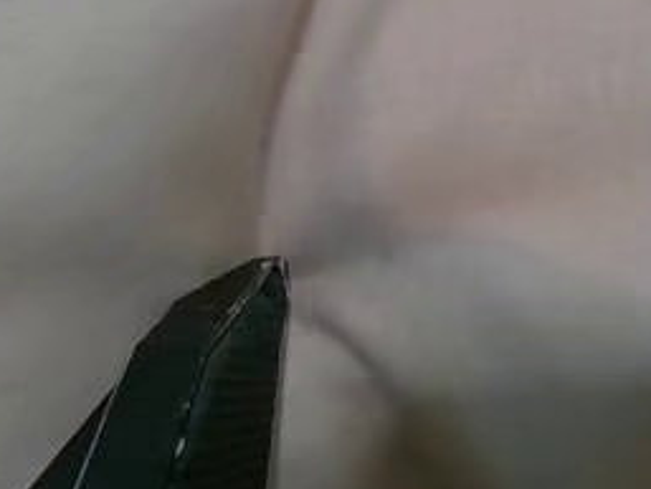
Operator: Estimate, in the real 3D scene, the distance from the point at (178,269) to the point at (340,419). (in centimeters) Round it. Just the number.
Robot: 2
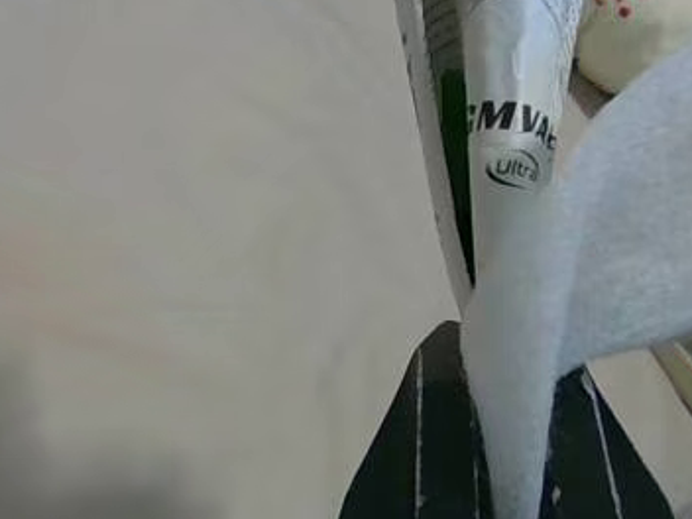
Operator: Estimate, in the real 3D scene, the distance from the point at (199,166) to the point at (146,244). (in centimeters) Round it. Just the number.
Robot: 5
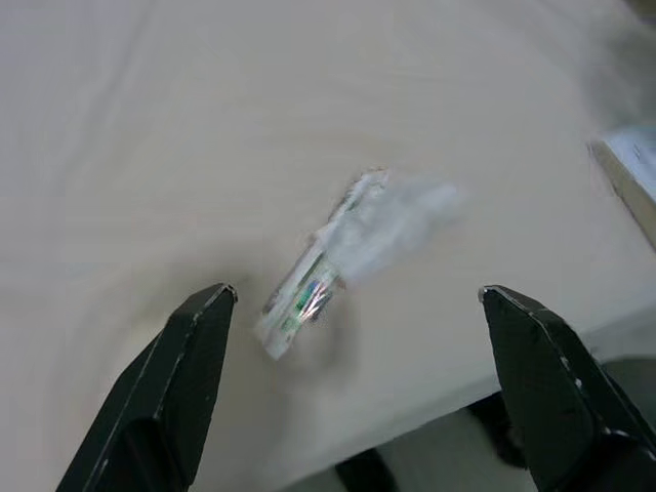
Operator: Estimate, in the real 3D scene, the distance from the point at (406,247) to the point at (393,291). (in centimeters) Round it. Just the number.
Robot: 3
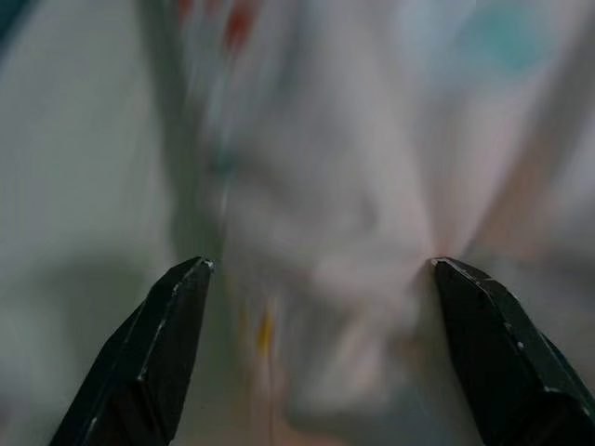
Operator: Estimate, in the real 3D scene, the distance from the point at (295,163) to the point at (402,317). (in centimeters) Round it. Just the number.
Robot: 5
